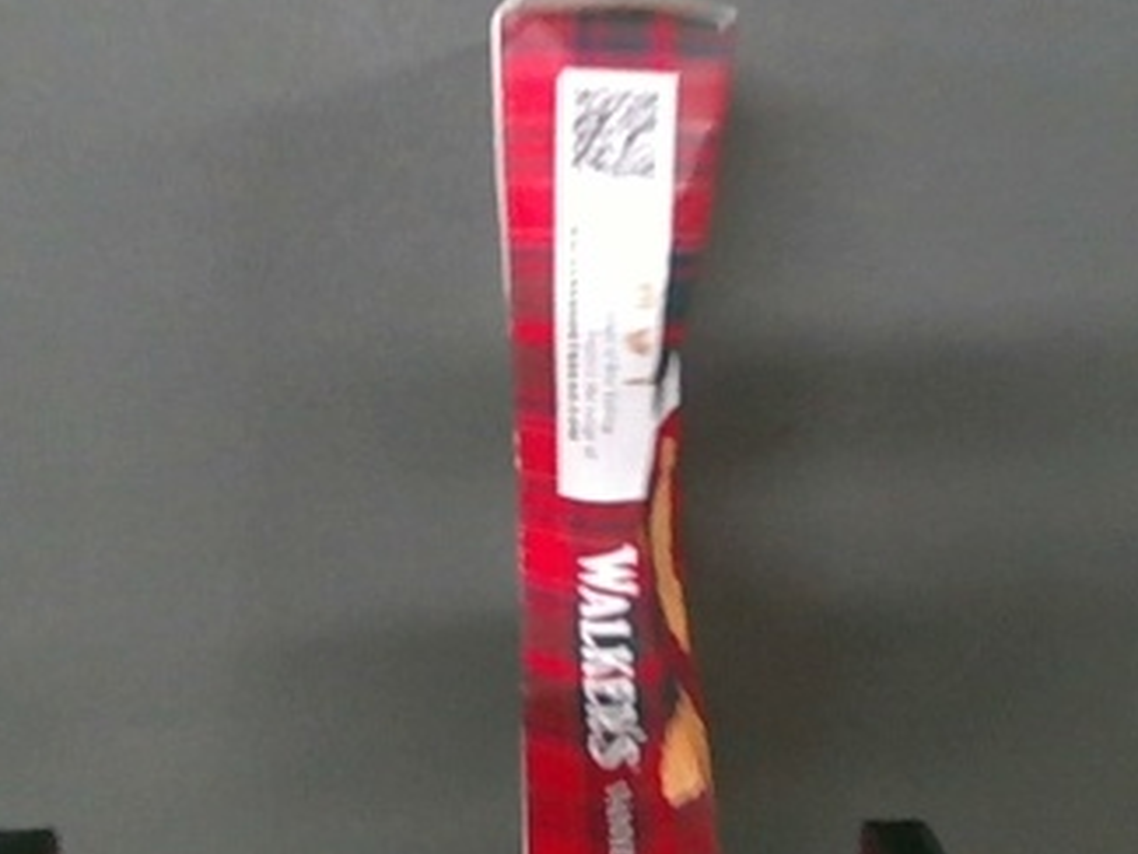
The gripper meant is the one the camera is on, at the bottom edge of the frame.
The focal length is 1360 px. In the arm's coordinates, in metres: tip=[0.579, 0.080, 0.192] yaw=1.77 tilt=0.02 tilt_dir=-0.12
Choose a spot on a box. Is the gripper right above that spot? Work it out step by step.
Box: at (621, 596)
Spot straight below the gripper: (505, 470)
Error right in the picture ≈ 0.025 m
Error up in the picture ≈ 0.000 m
Picture right, in the arm's axes = (cos(yaw), sin(yaw)) = (cos(1.77), sin(1.77)) = (-0.198, 0.980)
Picture up, in the arm's axes = (-sin(yaw), cos(yaw)) = (-0.980, -0.198)
Move = error right × picture right + error up × picture up = 0.025 × (-0.198, 0.980) + 0.000 × (-0.980, -0.198) = (-0.005, 0.025) m
New position = tip + move = (0.579, 0.080) + (-0.005, 0.025) = (0.574, 0.105) m
Length of the move = √((-0.005)² + 0.025²) = 0.025 m
Lined up (within 0.02 m)? 0.025 ≥ 0.02, so no
